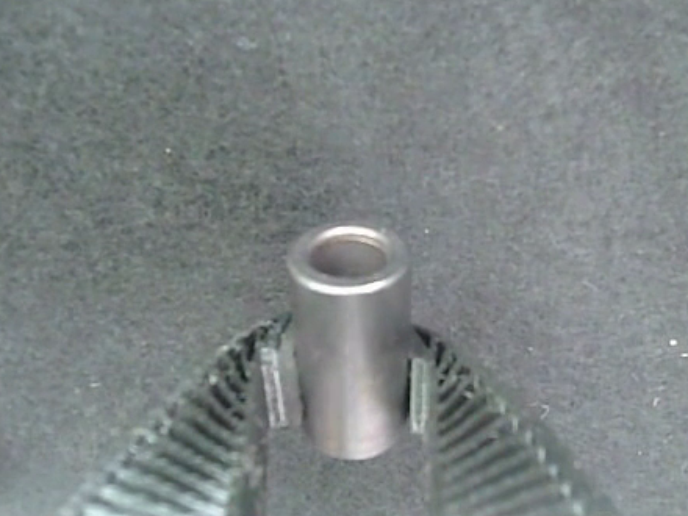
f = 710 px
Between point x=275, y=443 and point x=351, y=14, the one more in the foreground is point x=351, y=14.
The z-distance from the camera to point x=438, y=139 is 133 mm.
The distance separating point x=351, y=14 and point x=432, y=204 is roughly 39 mm.
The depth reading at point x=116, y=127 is 136 mm.
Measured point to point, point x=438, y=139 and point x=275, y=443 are 78 mm apart.
